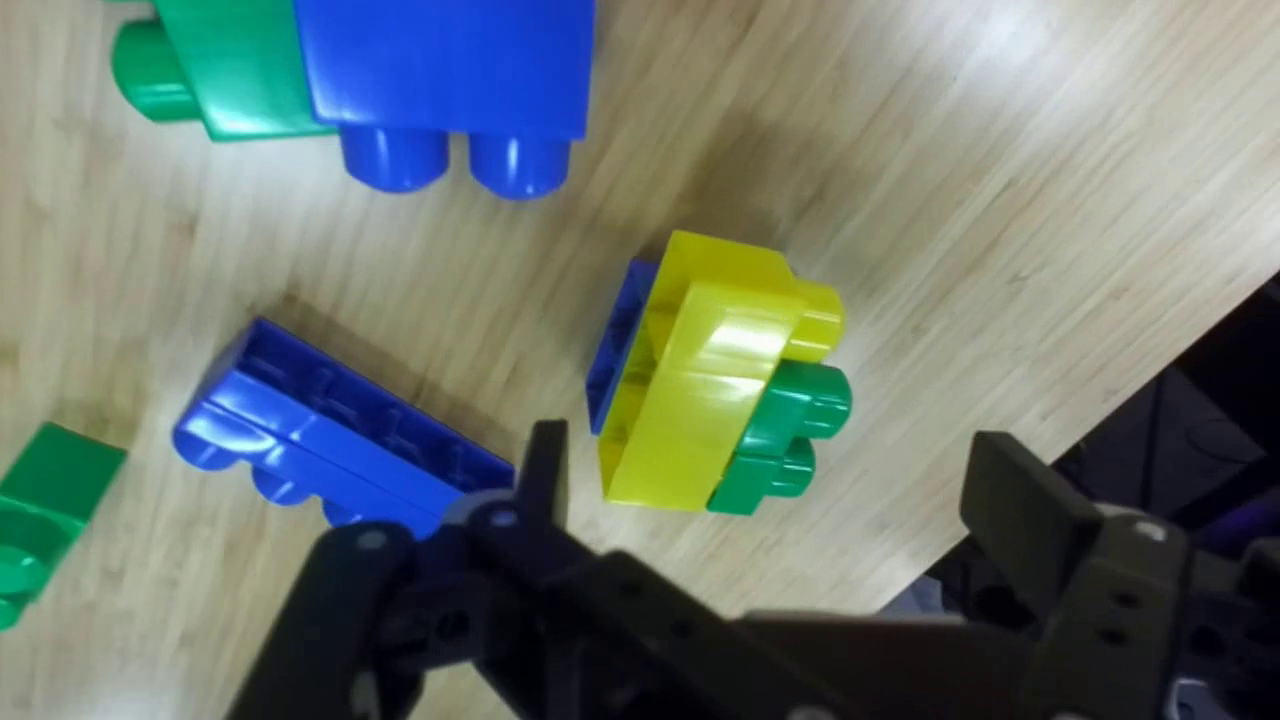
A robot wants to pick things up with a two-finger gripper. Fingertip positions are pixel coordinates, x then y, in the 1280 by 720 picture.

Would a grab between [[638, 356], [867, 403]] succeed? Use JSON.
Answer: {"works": false, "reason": "finger_hits_object"}

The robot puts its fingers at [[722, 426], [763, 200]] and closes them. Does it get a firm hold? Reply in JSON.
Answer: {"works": false, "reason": "finger_hits_object"}

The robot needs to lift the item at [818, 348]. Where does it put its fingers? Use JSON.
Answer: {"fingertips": [[605, 311], [850, 368]]}

